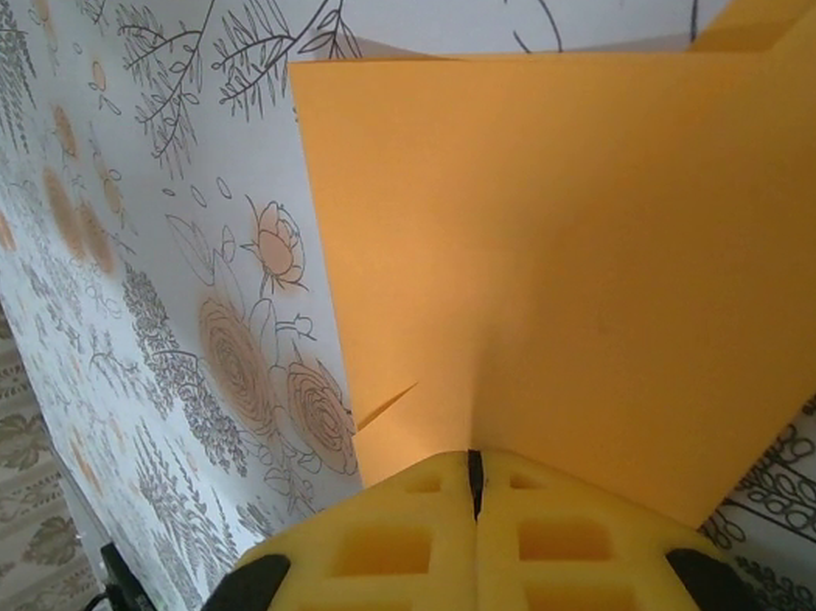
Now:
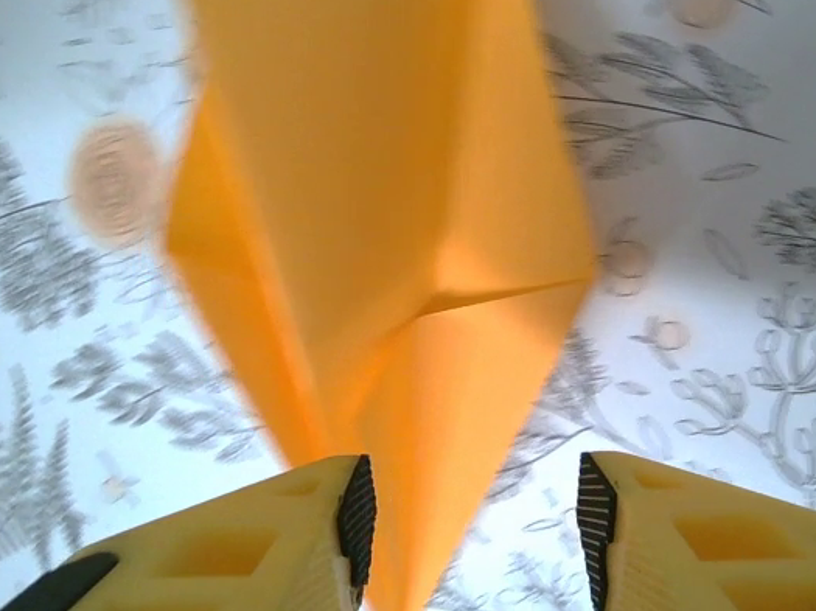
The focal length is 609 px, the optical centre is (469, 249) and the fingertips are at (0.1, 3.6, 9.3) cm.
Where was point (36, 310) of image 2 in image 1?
[213, 450]
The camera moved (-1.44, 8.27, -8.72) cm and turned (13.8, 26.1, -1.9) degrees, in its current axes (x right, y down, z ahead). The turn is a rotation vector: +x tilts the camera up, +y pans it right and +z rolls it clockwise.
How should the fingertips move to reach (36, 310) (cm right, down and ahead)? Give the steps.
In image 1: (213, 450)
Lens distortion: small
With the camera's turn undone = (213, 450) rotated by (-13.8, -26.1, 1.9) degrees = (-339, 755)
Shift in y = 755 - 310 = 445 px
Pixels from centre = 755 - 249 = 506 px
Depth = (focal length * move down - pixels from centre * move ahead) / shift = (609 * 8.27 - 506 * (-8.72)) / 445 = (5036.43 - (-4412.32)) / 445 = 9448.75 / 445 = 21.2 cm
Right of the camera: about -15.3 cm
Down from the camera: about 2.1 cm
From the fingertips = (right, down, depth) - fingertips = (-15.3, 2.1, 21.2) - (0.1, 3.6, 9.3) = (-15.4, -1.5, 11.9) cm
Is that point where the fingertips would close? no
